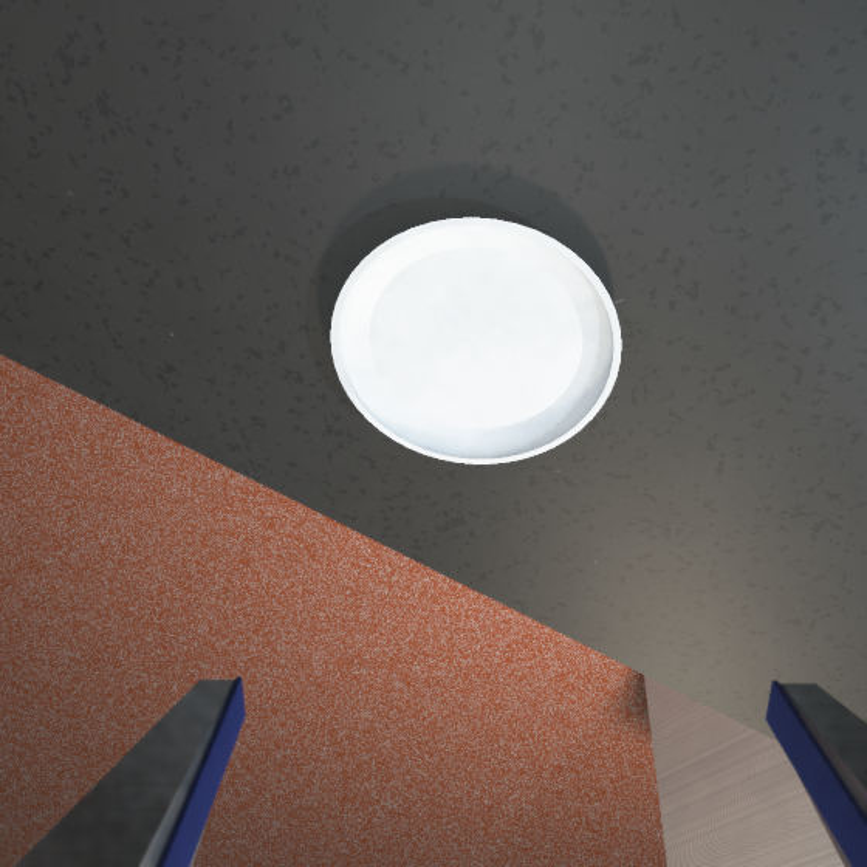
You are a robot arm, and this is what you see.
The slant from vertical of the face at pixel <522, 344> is 90 deg.
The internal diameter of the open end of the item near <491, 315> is 155 mm.
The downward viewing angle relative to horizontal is 50 deg.
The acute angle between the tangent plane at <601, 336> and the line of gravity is 60 deg.
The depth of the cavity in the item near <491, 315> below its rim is 10 mm.
